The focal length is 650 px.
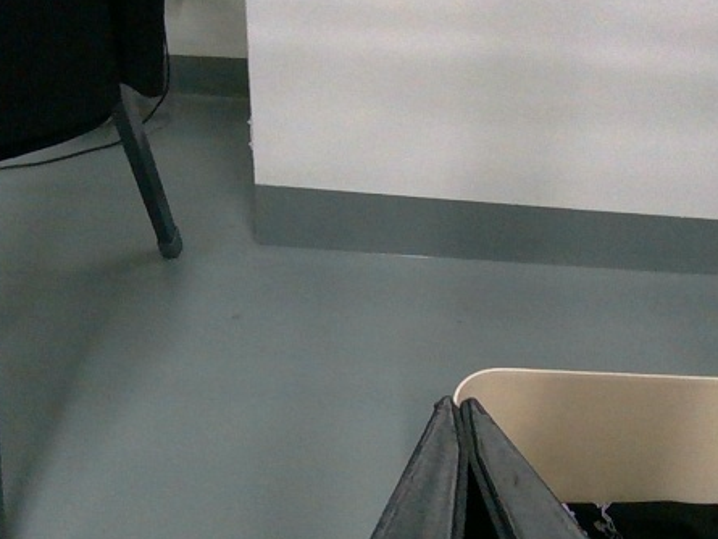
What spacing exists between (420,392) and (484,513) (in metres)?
0.84

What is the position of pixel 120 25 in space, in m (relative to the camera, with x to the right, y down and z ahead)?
(-0.186, -0.191, 0.518)

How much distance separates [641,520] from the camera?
0.65 m

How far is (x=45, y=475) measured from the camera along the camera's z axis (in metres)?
0.76

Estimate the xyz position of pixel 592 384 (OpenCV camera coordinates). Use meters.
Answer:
(0.220, 0.108, 0.591)

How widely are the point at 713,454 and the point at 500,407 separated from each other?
238 mm

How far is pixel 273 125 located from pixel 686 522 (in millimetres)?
826

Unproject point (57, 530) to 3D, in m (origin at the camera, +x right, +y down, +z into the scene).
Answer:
(-0.326, 0.282, 0.695)

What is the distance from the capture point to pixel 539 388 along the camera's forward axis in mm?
594

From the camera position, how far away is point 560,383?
0.59m

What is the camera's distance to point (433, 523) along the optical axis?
0.07 m

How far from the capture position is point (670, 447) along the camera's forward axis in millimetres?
631

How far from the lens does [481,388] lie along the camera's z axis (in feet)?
1.93

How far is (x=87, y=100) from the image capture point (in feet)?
1.60

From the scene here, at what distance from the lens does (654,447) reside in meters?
0.63
